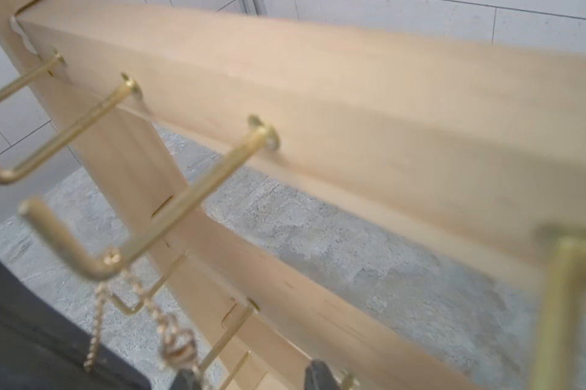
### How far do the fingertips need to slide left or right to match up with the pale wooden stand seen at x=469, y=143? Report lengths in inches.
0.8 inches to the right

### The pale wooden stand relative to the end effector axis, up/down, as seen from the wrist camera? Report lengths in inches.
2.8 inches up

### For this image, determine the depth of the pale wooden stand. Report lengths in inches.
1.6 inches

